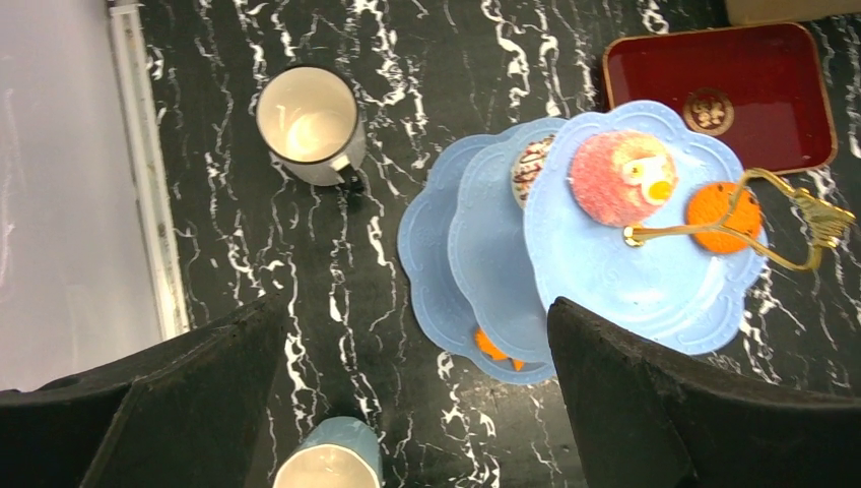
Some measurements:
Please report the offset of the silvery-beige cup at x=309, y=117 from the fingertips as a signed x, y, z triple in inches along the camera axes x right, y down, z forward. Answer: -3.9, -5.3, 9.7
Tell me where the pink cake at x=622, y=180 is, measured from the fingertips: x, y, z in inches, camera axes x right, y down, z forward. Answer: 4.3, -2.1, 3.3
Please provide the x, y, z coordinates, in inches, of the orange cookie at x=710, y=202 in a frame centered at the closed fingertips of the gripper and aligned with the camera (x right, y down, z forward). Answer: 6.9, -1.8, 4.5
